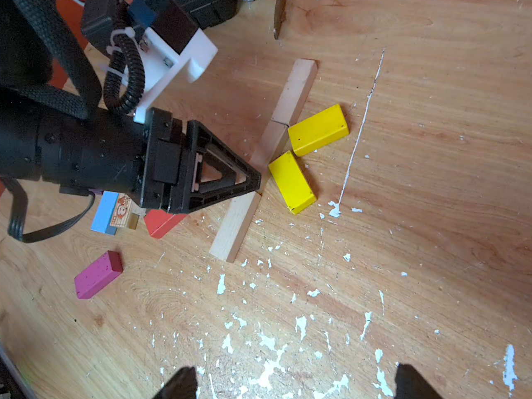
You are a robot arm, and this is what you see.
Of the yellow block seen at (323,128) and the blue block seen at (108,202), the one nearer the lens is the yellow block.
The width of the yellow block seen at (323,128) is 32 millimeters.
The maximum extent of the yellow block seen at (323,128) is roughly 59 millimeters.
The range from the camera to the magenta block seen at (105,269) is 339 millimeters.
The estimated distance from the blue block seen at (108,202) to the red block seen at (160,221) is 102 millimeters.
